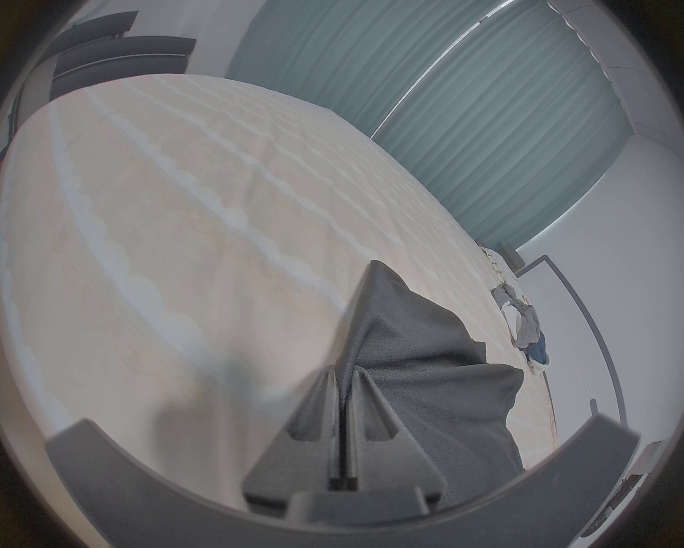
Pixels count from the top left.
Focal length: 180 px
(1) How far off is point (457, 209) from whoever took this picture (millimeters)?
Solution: ~1412 mm
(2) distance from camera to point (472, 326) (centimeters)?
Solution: ~26.8 cm
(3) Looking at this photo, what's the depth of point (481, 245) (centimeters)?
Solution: ~151.2 cm
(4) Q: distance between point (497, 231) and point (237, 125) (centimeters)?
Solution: ~203.4 cm
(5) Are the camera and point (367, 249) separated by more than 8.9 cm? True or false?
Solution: True
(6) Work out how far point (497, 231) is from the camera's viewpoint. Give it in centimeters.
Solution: ~140.5 cm
